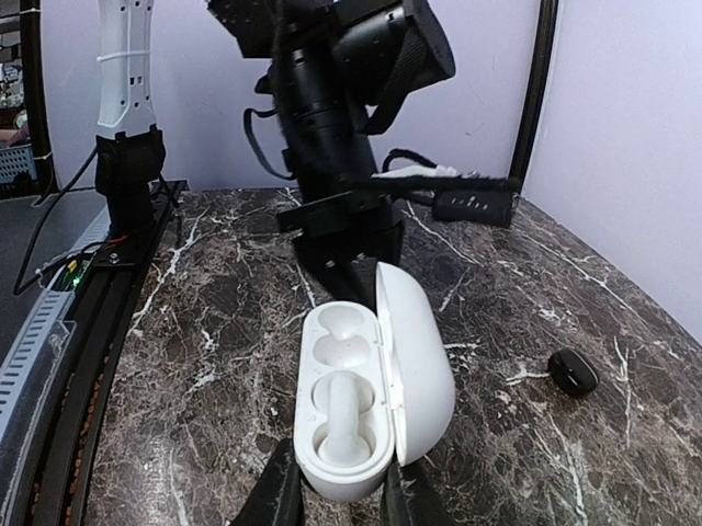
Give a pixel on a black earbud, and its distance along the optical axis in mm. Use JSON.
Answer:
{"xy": [574, 373], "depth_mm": 289}

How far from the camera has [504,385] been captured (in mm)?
304

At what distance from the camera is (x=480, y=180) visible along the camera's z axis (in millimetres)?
212

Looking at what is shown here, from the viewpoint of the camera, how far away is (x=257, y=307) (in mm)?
372

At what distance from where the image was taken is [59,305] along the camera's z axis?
1.077 ft

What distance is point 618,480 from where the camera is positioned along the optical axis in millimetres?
210

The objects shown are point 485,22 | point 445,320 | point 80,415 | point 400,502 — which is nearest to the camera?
point 400,502

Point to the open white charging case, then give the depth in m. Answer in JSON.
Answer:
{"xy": [422, 366], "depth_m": 0.082}

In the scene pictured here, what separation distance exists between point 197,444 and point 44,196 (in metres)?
0.63

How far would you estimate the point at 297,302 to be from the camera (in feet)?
1.26

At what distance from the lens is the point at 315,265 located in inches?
9.49

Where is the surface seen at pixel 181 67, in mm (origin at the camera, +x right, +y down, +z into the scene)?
(-278, -345, 558)

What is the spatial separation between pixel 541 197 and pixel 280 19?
726 millimetres

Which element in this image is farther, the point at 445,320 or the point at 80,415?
the point at 445,320

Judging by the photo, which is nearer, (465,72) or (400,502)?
(400,502)

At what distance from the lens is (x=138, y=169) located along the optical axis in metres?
0.40

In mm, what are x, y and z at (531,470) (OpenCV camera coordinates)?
(144, 155, 228)

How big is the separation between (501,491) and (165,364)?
28.5 centimetres

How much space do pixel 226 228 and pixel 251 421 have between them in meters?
0.32
